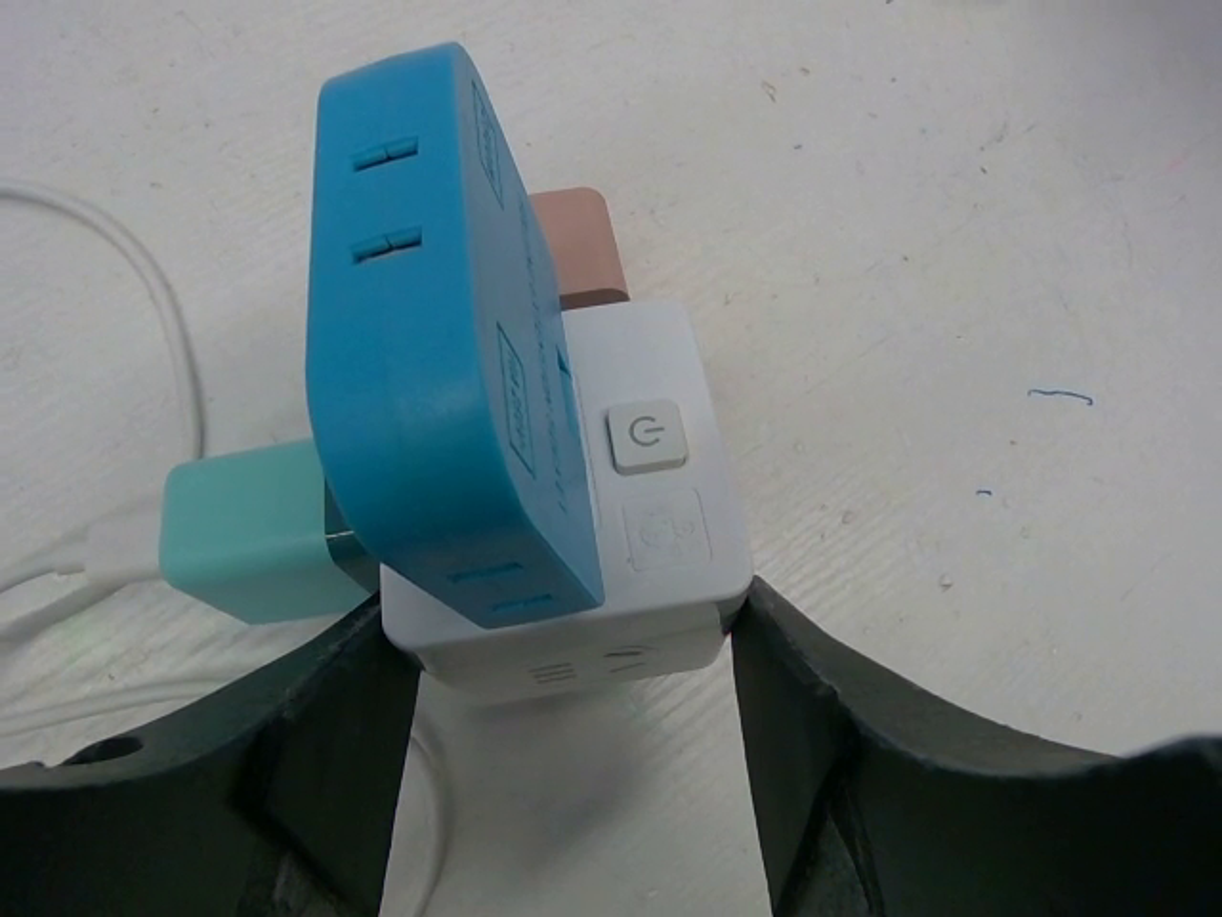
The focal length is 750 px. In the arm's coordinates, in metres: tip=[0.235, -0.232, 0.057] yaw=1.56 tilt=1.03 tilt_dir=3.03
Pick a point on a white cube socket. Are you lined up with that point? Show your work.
White cube socket: pixel (659, 497)
Going straight down, the gripper lands at: (582, 587)
Gap right in the picture: about 0.009 m
Gap up in the picture: about 0.014 m
Picture right, in the arm's axes = (cos(yaw), sin(yaw)) = (cos(1.56), sin(1.56)) = (0.011, 1.000)
Picture up, in the arm's axes = (-sin(yaw), cos(yaw)) = (-1.000, 0.011)
Move = gap right * picture right + gap up * picture up = 0.009 * (0.011, 1.000) + 0.014 * (-1.000, 0.011) = (-0.014, 0.009) m
Target = tip + move = (0.235, -0.232) + (-0.014, 0.009) = (0.221, -0.223) m
Length of the move = sqrt((-0.014)^2 + 0.009^2) = 0.017 m
Lined up (within 0.02 m)? 0.017 < 0.02, so yes
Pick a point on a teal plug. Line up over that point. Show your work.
Teal plug: pixel (249, 535)
Going straight down, the gripper lands at: (582, 587)
Gap right in the picture: about -0.062 m
Gap up in the picture: about 0.009 m
Picture right, in the arm's axes = (cos(yaw), sin(yaw)) = (cos(1.56), sin(1.56)) = (0.011, 1.000)
Picture up, in the arm's axes = (-sin(yaw), cos(yaw)) = (-1.000, 0.011)
Move = gap right * picture right + gap up * picture up = -0.062 * (0.011, 1.000) + 0.009 * (-1.000, 0.011) = (-0.010, -0.062) m
Target = tip + move = (0.235, -0.232) + (-0.010, -0.062) = (0.225, -0.294) m
Length of the move = sqrt((-0.010)^2 + (-0.062)^2) = 0.063 m
Lined up before moving (within 0.02 m)? 0.063 >= 0.02, so no
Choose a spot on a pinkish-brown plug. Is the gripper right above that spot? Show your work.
Pinkish-brown plug: pixel (583, 239)
Going straight down, the gripper lands at: (582, 587)
Gap right in the picture: about 0.000 m
Gap up in the picture: about 0.074 m
Picture right, in the arm's axes = (cos(yaw), sin(yaw)) = (cos(1.56), sin(1.56)) = (0.011, 1.000)
Picture up, in the arm's axes = (-sin(yaw), cos(yaw)) = (-1.000, 0.011)
Move = gap right * picture right + gap up * picture up = 0.000 * (0.011, 1.000) + 0.074 * (-1.000, 0.011) = (-0.074, 0.001) m
Target = tip + move = (0.235, -0.232) + (-0.074, 0.001) = (0.161, -0.231) m
Length of the move = sqrt((-0.074)^2 + 0.001^2) = 0.074 m
Lined up (within 0.02 m)? 0.074 >= 0.02, so no
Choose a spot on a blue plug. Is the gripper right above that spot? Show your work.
Blue plug: pixel (430, 325)
Going straight down, the gripper lands at: (582, 587)
Gap right in the picture: about -0.025 m
Gap up in the picture: about 0.025 m
Picture right, in the arm's axes = (cos(yaw), sin(yaw)) = (cos(1.56), sin(1.56)) = (0.011, 1.000)
Picture up, in the arm's axes = (-sin(yaw), cos(yaw)) = (-1.000, 0.011)
Move = gap right * picture right + gap up * picture up = -0.025 * (0.011, 1.000) + 0.025 * (-1.000, 0.011) = (-0.025, -0.025) m
Target = tip + move = (0.235, -0.232) + (-0.025, -0.025) = (0.210, -0.257) m
Length of the move = sqrt((-0.025)^2 + (-0.025)^2) = 0.035 m
Lined up (within 0.02 m)? 0.035 >= 0.02, so no
